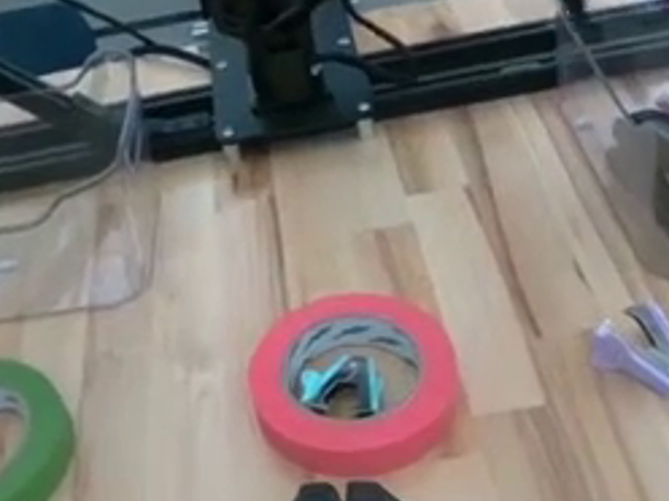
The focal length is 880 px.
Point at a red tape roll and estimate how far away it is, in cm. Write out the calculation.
Pixel: (349, 448)
Endpoints: (249, 385), (459, 385)
Size in pixels = 459 - 249 = 210 px
Actual size ≈ 11.8 cm
Distance from the camera = focal length · actual size / size in pixels = 880 · 11.8 / 210 = 49.4 cm
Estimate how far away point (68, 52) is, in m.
1.450
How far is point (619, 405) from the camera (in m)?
0.480
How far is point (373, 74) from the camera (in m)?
0.711
